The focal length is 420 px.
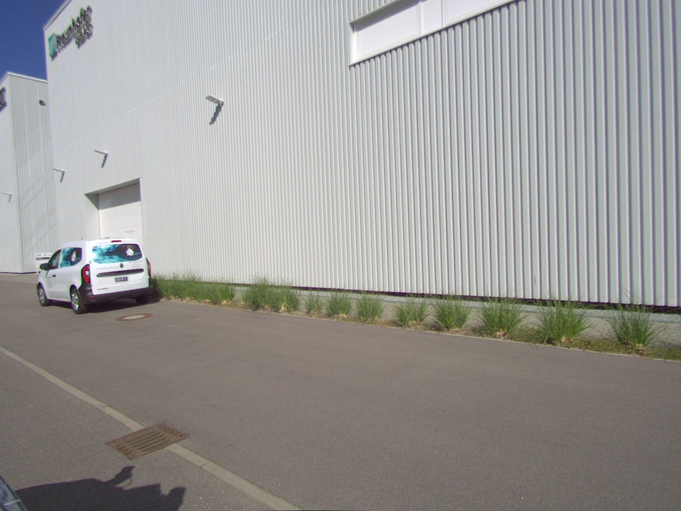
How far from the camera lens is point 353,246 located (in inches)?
419

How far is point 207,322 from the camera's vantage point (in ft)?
27.5

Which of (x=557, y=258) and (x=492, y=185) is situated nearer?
(x=557, y=258)

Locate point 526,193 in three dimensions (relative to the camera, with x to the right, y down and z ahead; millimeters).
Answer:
(3422, -1118, 8054)

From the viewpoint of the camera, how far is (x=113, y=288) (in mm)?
10084

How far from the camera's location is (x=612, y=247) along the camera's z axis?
732 centimetres

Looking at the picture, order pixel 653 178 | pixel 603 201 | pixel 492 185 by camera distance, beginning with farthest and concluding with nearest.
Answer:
pixel 492 185 → pixel 603 201 → pixel 653 178

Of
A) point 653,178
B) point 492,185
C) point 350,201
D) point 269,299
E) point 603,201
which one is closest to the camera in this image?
point 653,178

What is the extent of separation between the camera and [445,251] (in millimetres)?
9105

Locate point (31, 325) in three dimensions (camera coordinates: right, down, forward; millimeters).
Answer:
(-6983, 1531, 9178)

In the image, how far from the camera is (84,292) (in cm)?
973

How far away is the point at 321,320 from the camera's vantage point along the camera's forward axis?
7975mm

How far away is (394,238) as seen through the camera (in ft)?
32.4

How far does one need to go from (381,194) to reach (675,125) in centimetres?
529

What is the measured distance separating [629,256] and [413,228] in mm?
3906

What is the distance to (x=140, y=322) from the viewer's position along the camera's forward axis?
8757 mm

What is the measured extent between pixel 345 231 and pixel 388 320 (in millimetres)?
3530

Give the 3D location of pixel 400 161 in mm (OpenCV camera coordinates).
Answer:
(1352, -2071, 9713)

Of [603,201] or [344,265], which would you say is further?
[344,265]

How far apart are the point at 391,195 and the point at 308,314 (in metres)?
3.35

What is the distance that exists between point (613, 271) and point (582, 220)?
3.13 feet

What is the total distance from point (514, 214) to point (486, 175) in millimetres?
930

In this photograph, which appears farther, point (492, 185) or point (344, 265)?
point (344, 265)
